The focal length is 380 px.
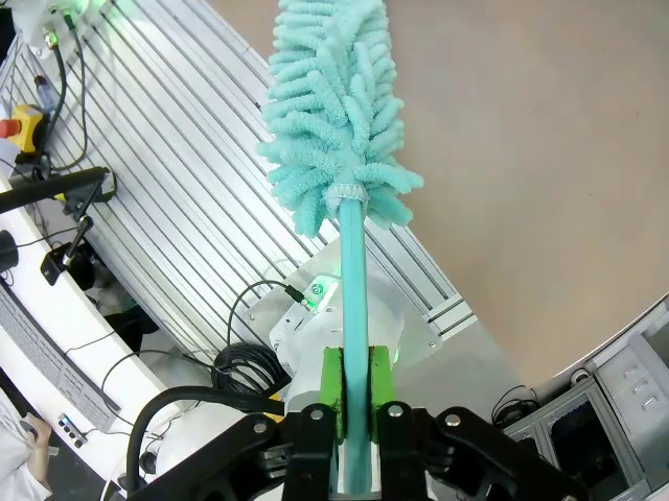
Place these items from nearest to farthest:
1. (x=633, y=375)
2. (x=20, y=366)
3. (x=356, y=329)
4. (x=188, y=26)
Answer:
1. (x=356, y=329)
2. (x=188, y=26)
3. (x=20, y=366)
4. (x=633, y=375)

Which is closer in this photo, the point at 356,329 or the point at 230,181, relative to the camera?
the point at 356,329

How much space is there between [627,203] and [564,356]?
0.192 m

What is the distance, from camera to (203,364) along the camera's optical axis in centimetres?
68.0

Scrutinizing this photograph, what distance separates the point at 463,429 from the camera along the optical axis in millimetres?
93

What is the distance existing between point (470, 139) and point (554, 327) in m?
0.228

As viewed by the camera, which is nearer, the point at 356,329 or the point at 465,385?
the point at 356,329

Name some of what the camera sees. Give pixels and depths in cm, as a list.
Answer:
- teal duster (332, 116): 15.2 cm

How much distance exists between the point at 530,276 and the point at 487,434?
323mm

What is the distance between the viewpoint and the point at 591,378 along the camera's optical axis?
4.229 feet

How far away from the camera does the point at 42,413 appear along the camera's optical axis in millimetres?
870

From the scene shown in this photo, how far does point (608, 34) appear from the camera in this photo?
0.245 meters

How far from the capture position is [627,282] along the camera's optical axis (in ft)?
1.072

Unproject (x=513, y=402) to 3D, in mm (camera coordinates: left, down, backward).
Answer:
(-811, 603, -1417)

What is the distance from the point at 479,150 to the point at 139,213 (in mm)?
554

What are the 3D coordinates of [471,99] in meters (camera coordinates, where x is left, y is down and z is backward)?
(-0.138, -0.151, -0.317)

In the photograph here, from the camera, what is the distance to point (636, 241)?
0.309 metres

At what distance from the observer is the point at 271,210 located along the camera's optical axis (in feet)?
1.841
